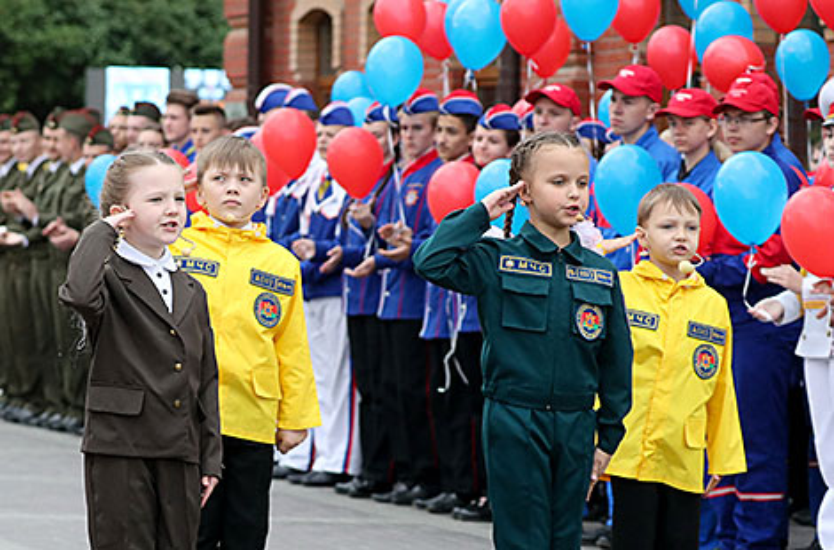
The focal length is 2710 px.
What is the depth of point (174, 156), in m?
18.123
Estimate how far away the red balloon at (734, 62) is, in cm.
1402.2
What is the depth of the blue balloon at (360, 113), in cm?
1805.8
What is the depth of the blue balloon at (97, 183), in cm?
1881.3
